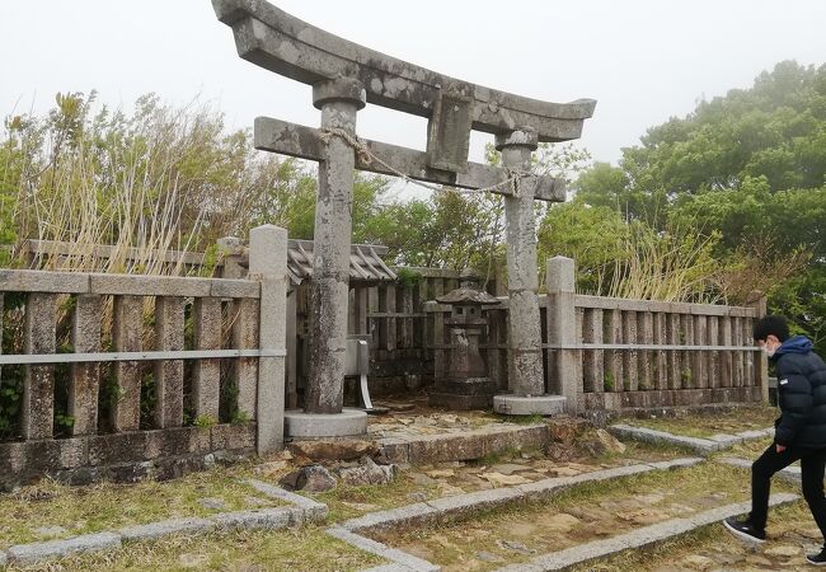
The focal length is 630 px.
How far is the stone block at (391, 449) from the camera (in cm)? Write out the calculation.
Edges: (379, 448), (409, 448)
Actual size: about 27.6 cm
Apparent size = 409 - 379 = 30 px
Distance = focal length * actual size / apparent size = 630 * 27.6 / 30 = 579.6 cm
